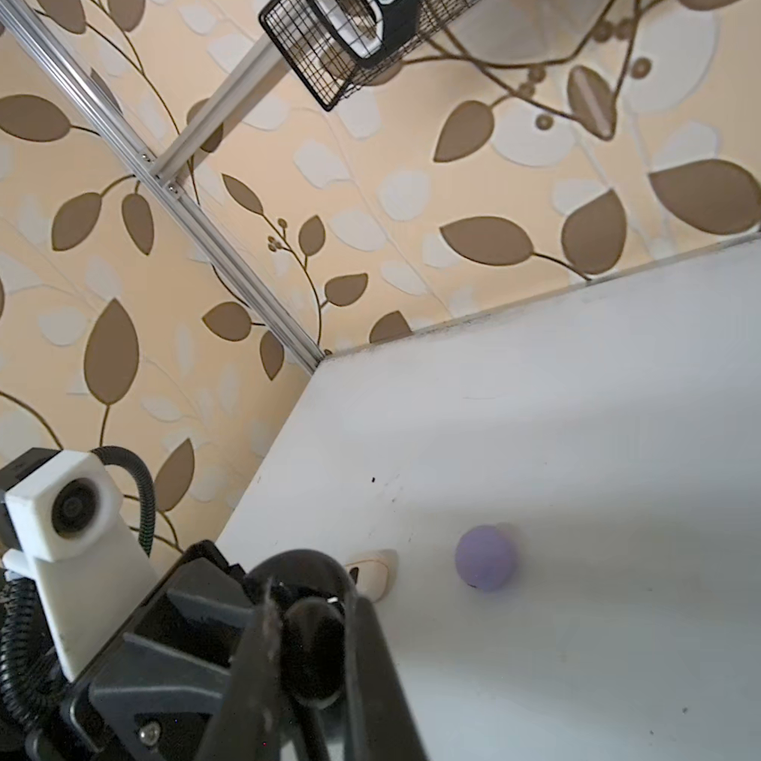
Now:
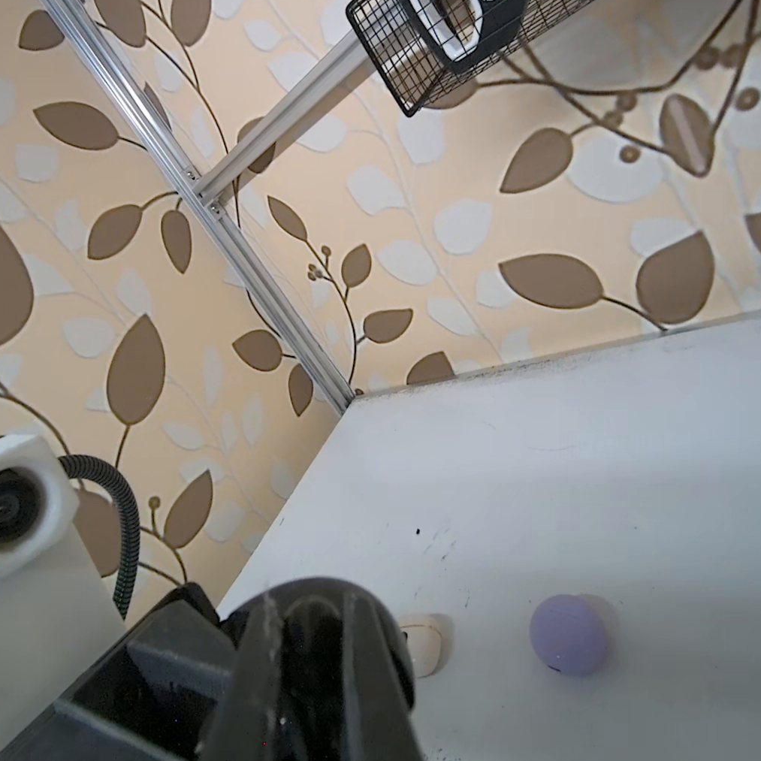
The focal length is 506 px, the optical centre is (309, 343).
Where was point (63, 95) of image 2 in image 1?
[10, 89]
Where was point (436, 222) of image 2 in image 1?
[379, 192]
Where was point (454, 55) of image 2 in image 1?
[363, 54]
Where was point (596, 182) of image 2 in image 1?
[517, 148]
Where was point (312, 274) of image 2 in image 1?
[272, 246]
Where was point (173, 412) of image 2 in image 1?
[150, 388]
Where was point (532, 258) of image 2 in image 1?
[468, 221]
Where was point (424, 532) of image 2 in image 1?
[378, 480]
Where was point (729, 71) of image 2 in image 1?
[623, 43]
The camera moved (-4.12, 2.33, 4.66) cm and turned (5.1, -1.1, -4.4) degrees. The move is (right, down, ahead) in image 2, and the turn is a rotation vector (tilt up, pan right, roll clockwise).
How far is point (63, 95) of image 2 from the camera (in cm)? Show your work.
Match in image 1: (10, 89)
Lens distortion: small, but non-square pixels can throw off triangulation
Depth ≈ 74.5 cm
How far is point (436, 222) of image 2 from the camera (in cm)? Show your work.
Match in image 1: (379, 192)
Lens distortion: small, but non-square pixels can throw off triangulation
Depth ≈ 64.0 cm
